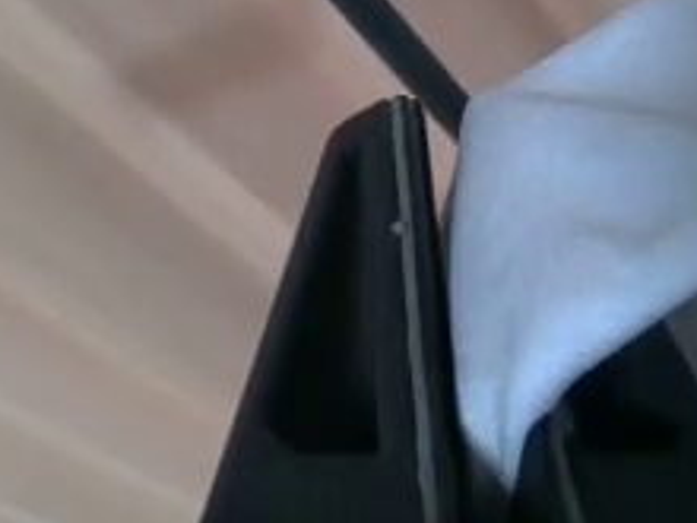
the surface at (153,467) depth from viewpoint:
1.112 metres.
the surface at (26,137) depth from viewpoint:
0.815 metres.
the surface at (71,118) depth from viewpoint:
0.811 metres.
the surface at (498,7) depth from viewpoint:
0.750 metres.
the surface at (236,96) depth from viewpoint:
0.797 metres.
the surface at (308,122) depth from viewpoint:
0.833 metres.
